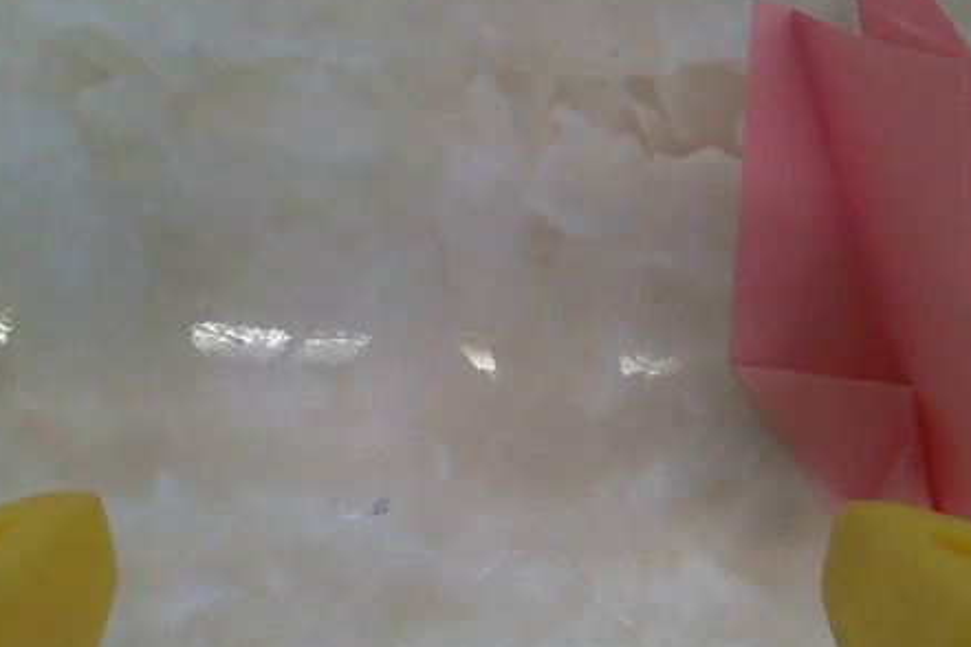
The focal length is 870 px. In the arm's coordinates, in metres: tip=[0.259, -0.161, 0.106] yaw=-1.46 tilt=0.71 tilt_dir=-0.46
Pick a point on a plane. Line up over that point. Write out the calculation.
Plane: at (897, 240)
Spot straight below the gripper: (275, 438)
Error right in the image ≈ 0.161 m
Error up in the image ≈ 0.047 m
Image right, in the arm's axes = (cos(yaw), sin(yaw)) = (cos(-1.46), sin(-1.46)) = (0.111, -0.994)
Image up, in the arm's axes = (-sin(yaw), cos(yaw)) = (0.994, 0.111)
Move = error right × image right + error up × image up = 0.161 × (0.111, -0.994) + 0.047 × (0.994, 0.111) = (0.065, -0.155) m
New position = tip + move = (0.259, -0.161) + (0.065, -0.155) = (0.324, -0.316) m
Distance to move = √(0.065² + (-0.155)²) = 0.168 m
Lined up before the move (within 0.02 m)? 0.168 ≥ 0.02, so no
